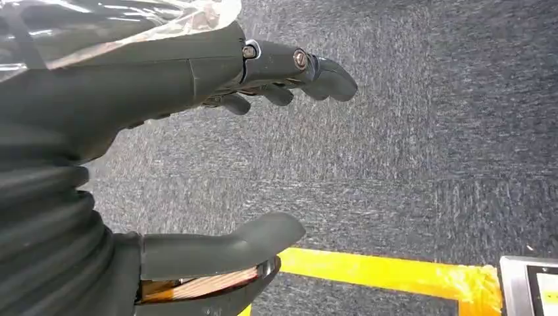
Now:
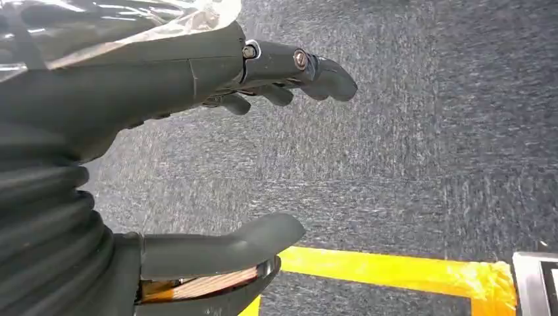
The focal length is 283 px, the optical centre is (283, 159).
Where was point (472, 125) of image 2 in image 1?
[463, 130]
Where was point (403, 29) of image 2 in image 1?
[398, 34]
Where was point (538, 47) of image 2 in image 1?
[530, 55]
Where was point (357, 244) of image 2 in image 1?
[349, 246]
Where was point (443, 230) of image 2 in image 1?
[434, 233]
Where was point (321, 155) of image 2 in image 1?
[315, 156]
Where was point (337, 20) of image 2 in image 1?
[334, 22]
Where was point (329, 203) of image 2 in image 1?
[322, 204]
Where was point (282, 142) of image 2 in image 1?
[277, 143]
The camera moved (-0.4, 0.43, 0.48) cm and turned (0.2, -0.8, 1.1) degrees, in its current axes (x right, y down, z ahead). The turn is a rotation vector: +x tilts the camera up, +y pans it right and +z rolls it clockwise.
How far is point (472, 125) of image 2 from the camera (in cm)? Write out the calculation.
Same point in image 1: (463, 130)
Lens distortion: small
Corrected for the turn = (463, 130) rotated by (-0.2, 0.8, -1.1) degrees = (468, 127)
Parallax in x = 468 - 472 = -4 px, too small to triangulate
Depth by eye ~ 58.7 cm
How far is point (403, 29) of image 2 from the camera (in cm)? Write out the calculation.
Same point in image 1: (398, 34)
Lens distortion: small
Corrected for the turn = (398, 34) rotated by (-0.2, 0.8, -1.1) degrees = (400, 32)
Parallax in x = 400 - 403 = -3 px, too small to triangulate
Depth by eye ~ 74.6 cm
